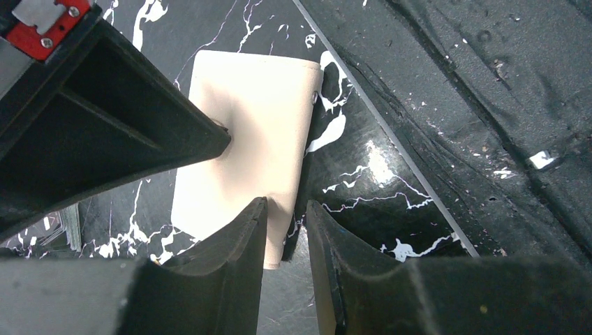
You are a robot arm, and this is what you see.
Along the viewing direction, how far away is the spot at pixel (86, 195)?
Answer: 10.9 centimeters
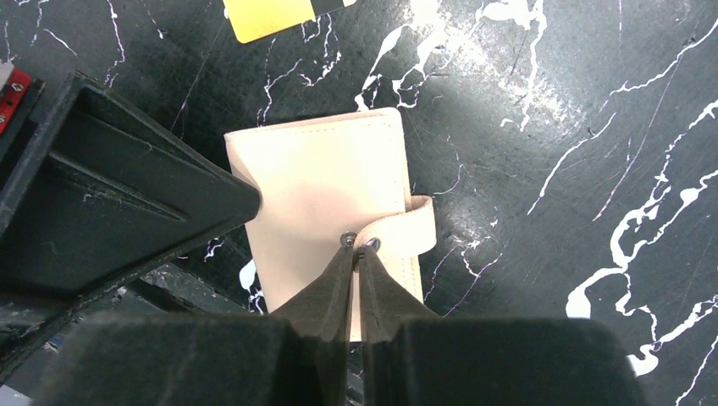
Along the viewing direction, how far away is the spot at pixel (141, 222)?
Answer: 11.9 centimeters
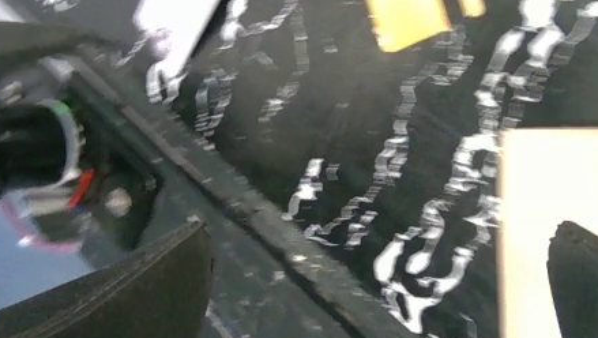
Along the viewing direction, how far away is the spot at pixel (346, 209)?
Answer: 32.9 centimeters
